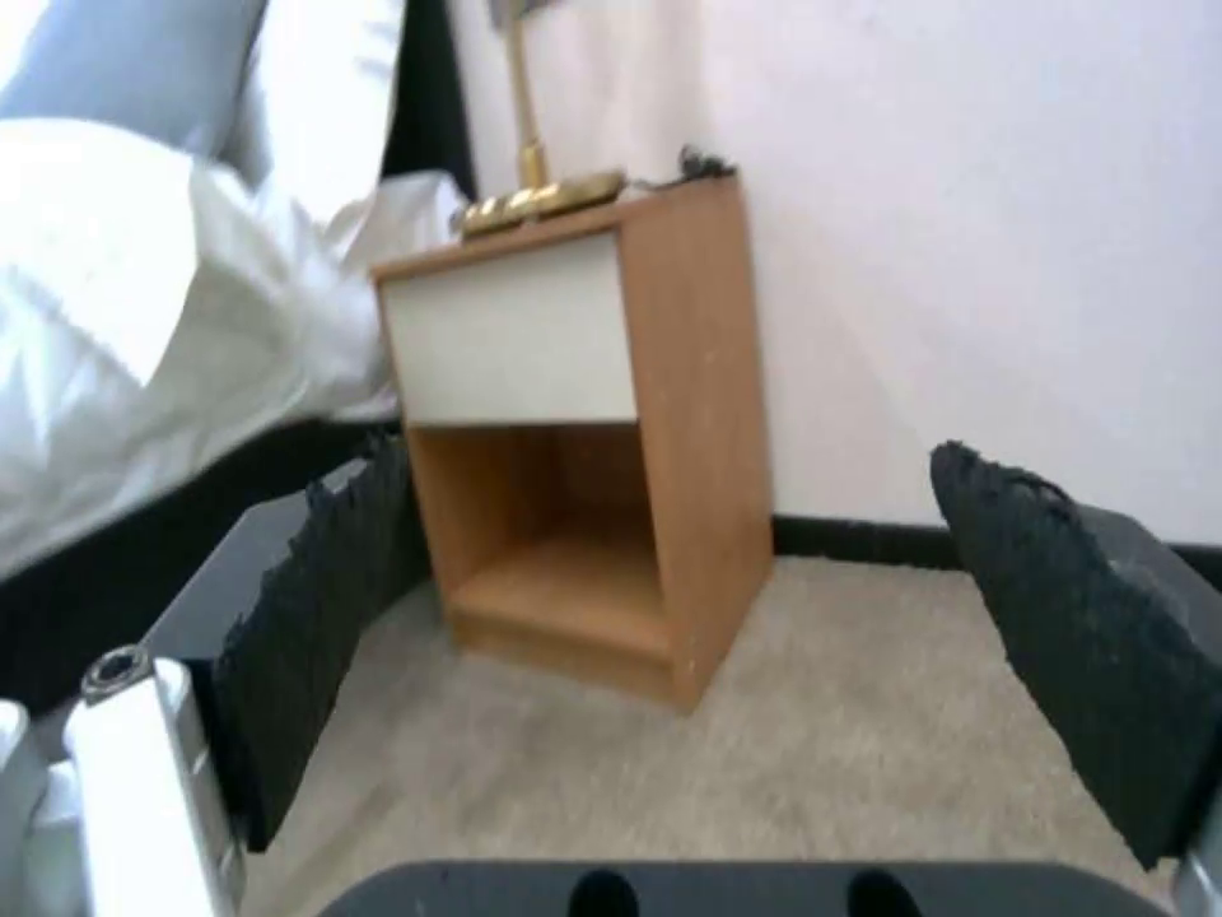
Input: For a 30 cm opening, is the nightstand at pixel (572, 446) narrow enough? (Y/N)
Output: N
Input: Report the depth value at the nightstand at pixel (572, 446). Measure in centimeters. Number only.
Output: 112.4
